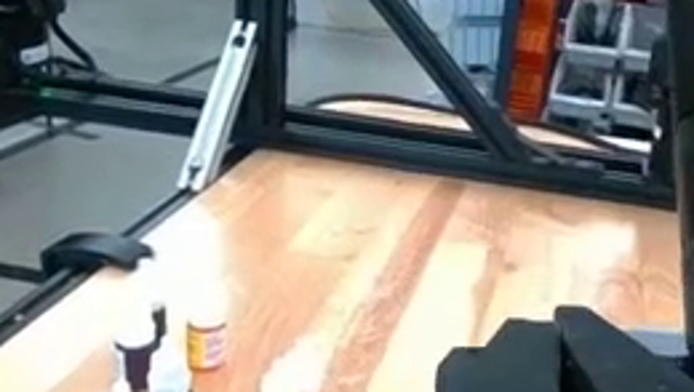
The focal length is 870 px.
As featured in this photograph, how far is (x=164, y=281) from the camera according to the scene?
526 mm

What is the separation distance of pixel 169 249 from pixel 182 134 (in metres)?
0.237

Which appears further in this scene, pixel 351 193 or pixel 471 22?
pixel 471 22

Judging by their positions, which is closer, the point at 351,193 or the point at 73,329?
the point at 73,329

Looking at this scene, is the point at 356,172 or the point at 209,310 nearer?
the point at 209,310

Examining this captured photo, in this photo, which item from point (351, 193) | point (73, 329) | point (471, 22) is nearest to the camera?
point (73, 329)

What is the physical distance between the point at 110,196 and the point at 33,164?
377mm

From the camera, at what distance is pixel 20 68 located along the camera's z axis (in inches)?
31.65

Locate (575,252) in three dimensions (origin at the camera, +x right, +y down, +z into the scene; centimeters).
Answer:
(15.9, 3.9, 58.7)

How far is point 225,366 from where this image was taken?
0.444m

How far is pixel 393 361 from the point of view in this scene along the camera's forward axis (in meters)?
0.453

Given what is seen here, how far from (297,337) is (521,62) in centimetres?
219.1

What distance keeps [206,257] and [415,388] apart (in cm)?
18.4

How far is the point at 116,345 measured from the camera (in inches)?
16.40

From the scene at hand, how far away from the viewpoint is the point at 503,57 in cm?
257.8

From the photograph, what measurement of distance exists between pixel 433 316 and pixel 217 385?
13.4 cm

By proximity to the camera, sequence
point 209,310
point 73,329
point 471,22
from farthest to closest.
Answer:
point 471,22, point 73,329, point 209,310

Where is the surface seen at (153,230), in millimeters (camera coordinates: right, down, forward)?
(-125, 23, 593)

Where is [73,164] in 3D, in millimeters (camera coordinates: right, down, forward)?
(-877, -105, 2969)

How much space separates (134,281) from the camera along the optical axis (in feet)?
1.723

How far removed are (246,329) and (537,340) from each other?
1.300ft

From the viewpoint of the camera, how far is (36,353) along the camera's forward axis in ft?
1.477

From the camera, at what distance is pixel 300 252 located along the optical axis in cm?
57.1
